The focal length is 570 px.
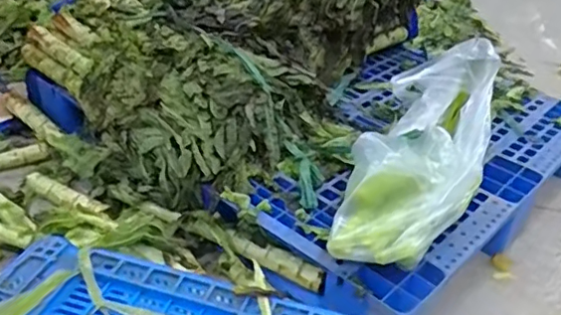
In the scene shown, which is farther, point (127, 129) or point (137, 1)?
point (137, 1)

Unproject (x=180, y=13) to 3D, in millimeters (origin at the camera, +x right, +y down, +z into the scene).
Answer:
(-247, -357, 1416)

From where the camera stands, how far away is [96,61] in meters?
1.39

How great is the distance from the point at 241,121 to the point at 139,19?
47.4cm

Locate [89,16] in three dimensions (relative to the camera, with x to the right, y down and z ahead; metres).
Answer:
(-0.510, -0.376, 1.525)

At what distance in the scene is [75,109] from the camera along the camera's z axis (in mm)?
1428

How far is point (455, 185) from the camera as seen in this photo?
0.97 metres

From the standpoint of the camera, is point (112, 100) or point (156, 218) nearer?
point (156, 218)

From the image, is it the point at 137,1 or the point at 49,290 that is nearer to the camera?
the point at 49,290

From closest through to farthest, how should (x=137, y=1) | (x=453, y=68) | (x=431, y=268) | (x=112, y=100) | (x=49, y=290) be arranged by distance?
(x=49, y=290)
(x=431, y=268)
(x=453, y=68)
(x=112, y=100)
(x=137, y=1)

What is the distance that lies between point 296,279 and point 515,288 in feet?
1.51

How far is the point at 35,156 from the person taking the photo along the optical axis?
1.46 metres

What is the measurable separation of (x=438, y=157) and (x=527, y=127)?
654mm

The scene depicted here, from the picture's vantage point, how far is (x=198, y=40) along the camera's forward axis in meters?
1.31

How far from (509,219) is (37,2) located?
182.4cm

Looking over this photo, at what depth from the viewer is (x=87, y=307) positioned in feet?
2.04

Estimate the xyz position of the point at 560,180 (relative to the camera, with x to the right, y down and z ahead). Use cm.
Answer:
(74.0, 6.0, 151.4)

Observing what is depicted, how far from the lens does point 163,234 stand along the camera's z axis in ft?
3.63

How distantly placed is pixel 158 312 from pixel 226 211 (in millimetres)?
524

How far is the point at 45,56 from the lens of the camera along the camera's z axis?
1.52 m

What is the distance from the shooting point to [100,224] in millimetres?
1145

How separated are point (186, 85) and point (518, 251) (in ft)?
2.69

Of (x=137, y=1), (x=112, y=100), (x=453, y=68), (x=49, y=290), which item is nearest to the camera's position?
(x=49, y=290)
